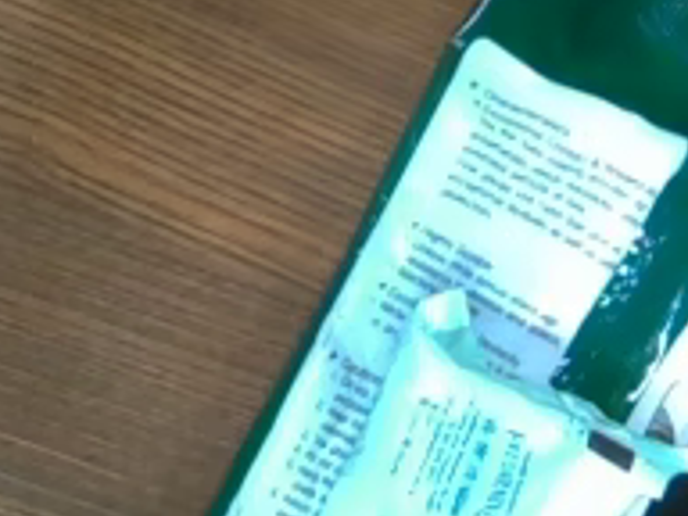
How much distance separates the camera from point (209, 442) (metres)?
0.273 m.

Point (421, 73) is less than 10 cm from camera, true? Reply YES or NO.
NO.

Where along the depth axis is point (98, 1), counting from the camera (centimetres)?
25.9 cm.

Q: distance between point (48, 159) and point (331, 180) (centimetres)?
6.5 cm.

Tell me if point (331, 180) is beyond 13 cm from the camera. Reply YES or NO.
YES.

